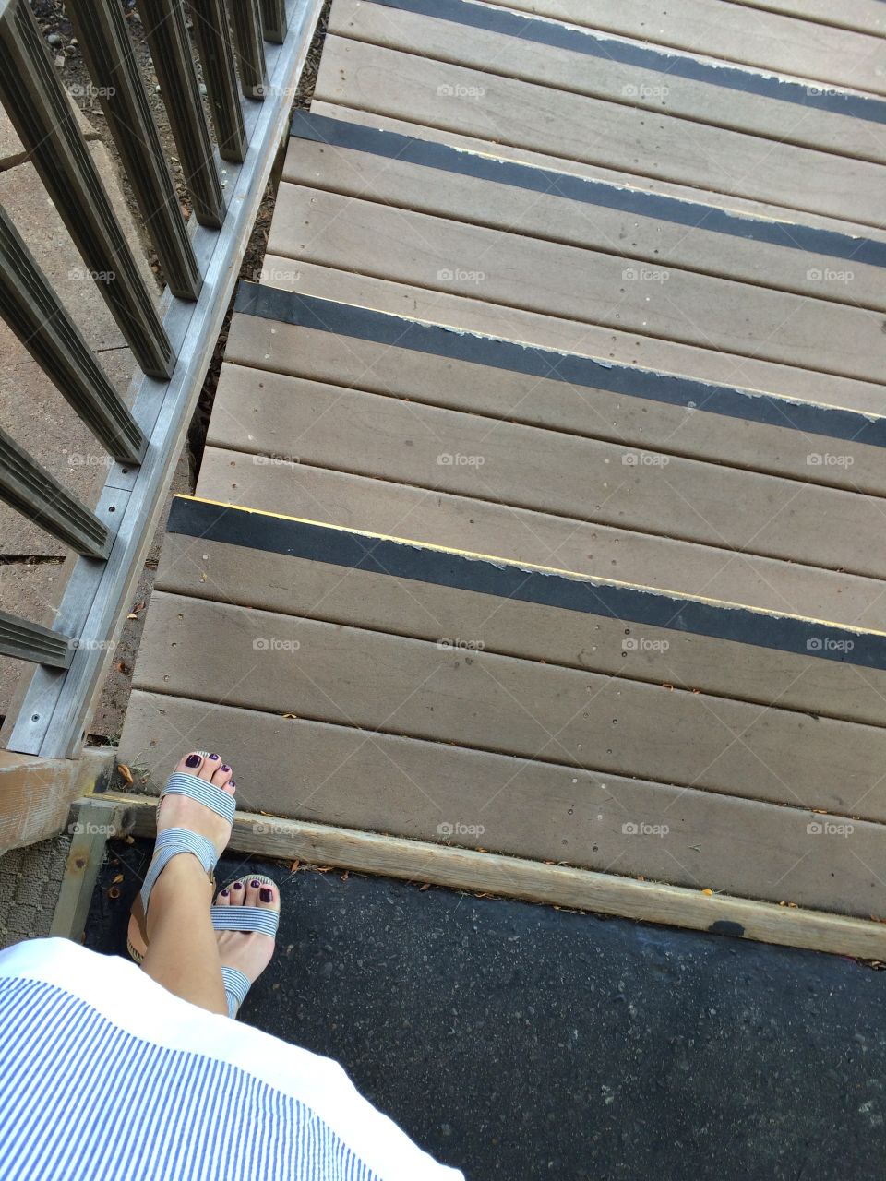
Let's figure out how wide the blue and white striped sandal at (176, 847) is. 7.2 centimeters
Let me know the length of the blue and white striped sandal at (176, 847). 24.5 centimeters
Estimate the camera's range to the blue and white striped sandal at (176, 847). 108.3 centimeters
